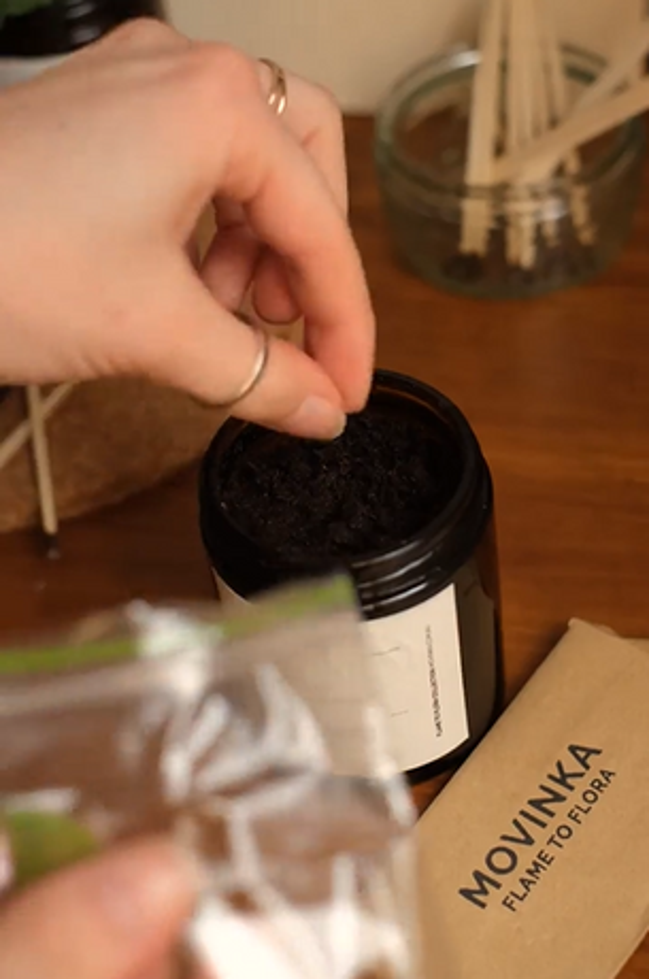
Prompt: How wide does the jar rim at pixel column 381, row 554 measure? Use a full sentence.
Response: To fit around the jar rim at pixel column 381, row 554, the fingers should spread 0.069 meters.

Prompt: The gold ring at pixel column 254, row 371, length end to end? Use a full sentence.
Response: The longest side of the gold ring at pixel column 254, row 371 is approximately 0.019 meters.

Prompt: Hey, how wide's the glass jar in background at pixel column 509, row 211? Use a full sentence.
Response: For the glass jar in background at pixel column 509, row 211, the width is 0.087 meters.

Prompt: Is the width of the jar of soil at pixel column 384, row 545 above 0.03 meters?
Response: Yes

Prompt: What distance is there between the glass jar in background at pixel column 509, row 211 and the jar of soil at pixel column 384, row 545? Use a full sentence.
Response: As the crow flies, the glass jar in background at pixel column 509, row 211 to the jar of soil at pixel column 384, row 545 is 0.200 meters.

